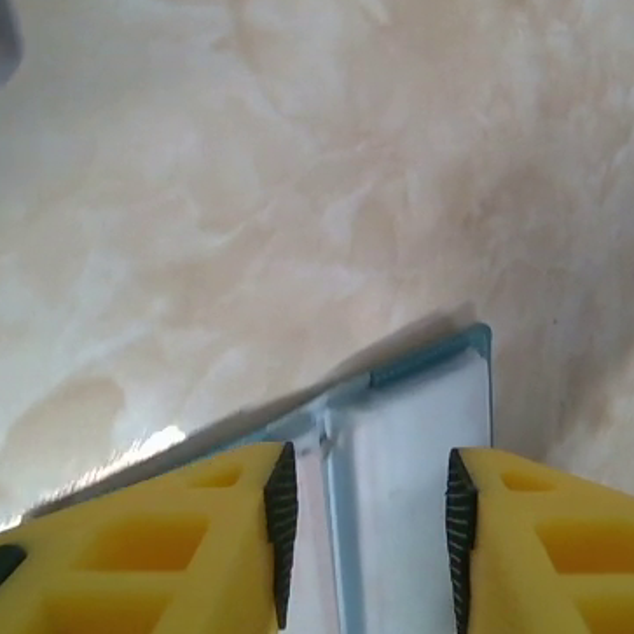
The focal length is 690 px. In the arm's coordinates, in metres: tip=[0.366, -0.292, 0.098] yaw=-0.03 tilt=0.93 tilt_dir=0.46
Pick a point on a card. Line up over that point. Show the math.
Card: pixel (423, 406)
Going straight down, the gripper lands at: (86, 370)
Offset right in the image: about 0.103 m
Offset up in the image: about -0.029 m
Image right, in the arm's axes = (cos(yaw), sin(yaw)) = (cos(-0.03), sin(-0.03)) = (1.000, -0.030)
Image up, in the arm's axes = (-sin(yaw), cos(yaw)) = (0.030, 1.000)
Move = offset right * image right + offset up * image up = 0.103 * (1.000, -0.030) + (-0.029) * (0.030, 1.000) = (0.102, -0.032) m
Goal = tip + move = (0.366, -0.292) + (0.102, -0.032) = (0.468, -0.324) m
Distance to move = sqrt(0.102^2 + (-0.032)^2) = 0.107 m
Lined up before the move (within 0.02 m)? 0.107 >= 0.02, so no
